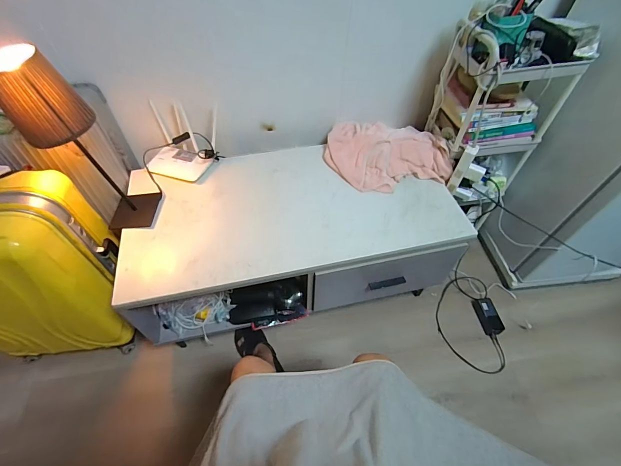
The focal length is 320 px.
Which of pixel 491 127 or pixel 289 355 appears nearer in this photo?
pixel 491 127

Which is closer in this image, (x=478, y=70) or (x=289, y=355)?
(x=478, y=70)

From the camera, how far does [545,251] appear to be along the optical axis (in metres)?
1.190

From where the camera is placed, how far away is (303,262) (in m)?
0.899

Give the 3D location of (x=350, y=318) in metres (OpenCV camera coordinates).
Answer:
(0.152, 0.326, 1.228)

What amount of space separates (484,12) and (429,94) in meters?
0.300

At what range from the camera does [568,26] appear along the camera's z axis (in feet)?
2.803

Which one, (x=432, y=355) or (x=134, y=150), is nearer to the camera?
(x=134, y=150)

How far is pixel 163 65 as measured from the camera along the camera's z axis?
3.122 feet

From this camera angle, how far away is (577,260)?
40.61 inches

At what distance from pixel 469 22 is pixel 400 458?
1.004 meters

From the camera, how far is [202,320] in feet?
3.389

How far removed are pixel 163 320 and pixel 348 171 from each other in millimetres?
762

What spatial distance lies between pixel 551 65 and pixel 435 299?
2.813 ft

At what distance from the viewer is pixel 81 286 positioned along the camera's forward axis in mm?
824

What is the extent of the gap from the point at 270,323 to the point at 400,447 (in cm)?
59.2

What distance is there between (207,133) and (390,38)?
0.648 meters

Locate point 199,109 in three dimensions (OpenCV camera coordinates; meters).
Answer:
(-0.359, -0.400, 1.041)

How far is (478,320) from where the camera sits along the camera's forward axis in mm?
1310

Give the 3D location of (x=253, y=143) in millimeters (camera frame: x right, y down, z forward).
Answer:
(-206, -323, 1162)

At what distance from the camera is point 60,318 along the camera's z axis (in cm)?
87.0
